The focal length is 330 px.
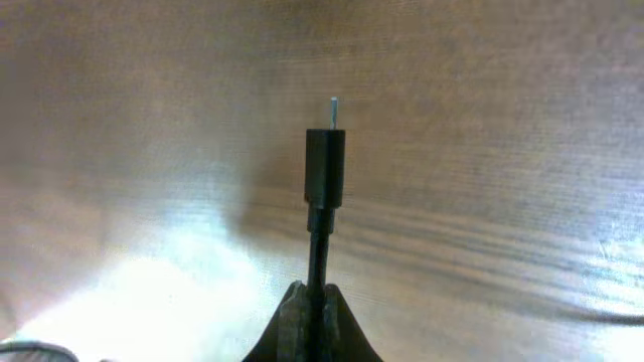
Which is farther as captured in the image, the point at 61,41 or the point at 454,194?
the point at 61,41

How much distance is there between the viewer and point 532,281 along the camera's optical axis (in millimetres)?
152

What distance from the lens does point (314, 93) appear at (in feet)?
0.54

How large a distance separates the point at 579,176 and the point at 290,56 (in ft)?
0.45

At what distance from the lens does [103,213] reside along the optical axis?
12.55 inches

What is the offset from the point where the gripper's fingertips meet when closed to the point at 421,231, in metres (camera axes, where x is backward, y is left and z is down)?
(-0.073, -0.053, -0.008)

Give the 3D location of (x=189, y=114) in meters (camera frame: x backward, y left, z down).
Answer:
(-0.212, 0.084, -0.043)

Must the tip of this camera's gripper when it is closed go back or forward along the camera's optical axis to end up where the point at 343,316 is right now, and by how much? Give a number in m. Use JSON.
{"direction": "back", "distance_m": 0.024}

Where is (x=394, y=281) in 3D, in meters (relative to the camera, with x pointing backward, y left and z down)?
(-0.188, -0.044, 0.058)

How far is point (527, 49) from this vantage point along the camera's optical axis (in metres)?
0.12

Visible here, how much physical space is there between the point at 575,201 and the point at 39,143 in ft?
1.41

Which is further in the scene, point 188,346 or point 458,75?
point 188,346

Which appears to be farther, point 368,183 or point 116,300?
point 116,300

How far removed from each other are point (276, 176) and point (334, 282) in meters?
0.08

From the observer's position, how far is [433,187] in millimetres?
156

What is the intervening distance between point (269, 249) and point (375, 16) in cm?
15.9

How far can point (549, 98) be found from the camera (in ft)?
0.40

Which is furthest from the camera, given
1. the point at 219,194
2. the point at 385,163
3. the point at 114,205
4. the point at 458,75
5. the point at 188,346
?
the point at 188,346

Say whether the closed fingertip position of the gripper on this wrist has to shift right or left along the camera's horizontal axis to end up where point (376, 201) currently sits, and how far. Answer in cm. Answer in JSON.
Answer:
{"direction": "right", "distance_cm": 3.1}

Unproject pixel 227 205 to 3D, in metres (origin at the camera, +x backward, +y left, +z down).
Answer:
(-0.229, 0.064, 0.018)

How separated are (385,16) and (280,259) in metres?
0.16

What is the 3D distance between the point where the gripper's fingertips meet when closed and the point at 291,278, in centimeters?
13.9

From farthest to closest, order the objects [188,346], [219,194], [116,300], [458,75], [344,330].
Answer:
[116,300] → [188,346] → [219,194] → [458,75] → [344,330]

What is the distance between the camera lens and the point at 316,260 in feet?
0.29

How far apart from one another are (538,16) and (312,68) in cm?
9.3

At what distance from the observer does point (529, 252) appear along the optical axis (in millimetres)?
147

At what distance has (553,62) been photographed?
11.7cm
